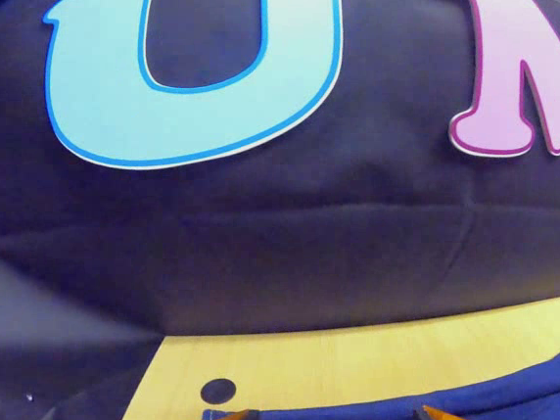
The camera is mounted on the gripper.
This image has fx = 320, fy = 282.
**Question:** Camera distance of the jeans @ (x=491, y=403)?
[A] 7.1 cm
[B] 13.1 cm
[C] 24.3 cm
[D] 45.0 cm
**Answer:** C

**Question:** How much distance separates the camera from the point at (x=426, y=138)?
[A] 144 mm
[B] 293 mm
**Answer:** B

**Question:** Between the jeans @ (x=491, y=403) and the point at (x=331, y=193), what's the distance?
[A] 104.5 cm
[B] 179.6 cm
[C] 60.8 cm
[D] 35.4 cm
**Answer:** D

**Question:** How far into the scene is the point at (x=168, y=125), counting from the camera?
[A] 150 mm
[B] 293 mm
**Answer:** B

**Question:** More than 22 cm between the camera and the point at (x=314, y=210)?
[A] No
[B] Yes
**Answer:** B

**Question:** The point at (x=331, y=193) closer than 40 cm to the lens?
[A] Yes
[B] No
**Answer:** A

